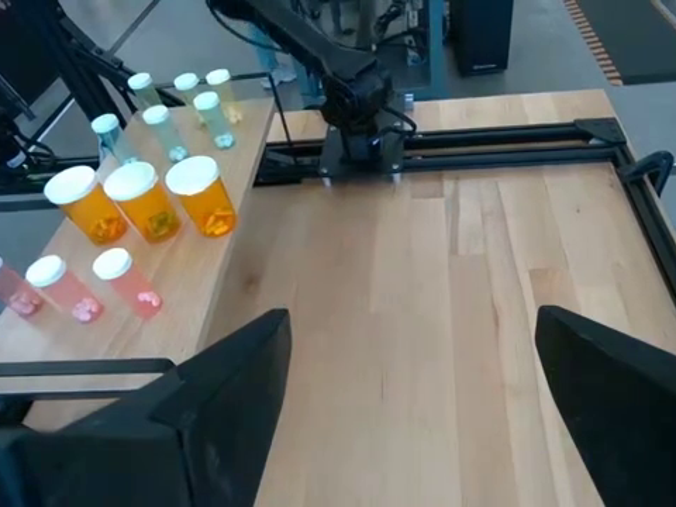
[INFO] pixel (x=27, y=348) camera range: 40.1 cm
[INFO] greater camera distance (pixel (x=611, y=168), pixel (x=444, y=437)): pixel (x=611, y=168)
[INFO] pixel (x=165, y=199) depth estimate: 43.8 cm
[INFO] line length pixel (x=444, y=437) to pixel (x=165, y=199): 34.3 cm
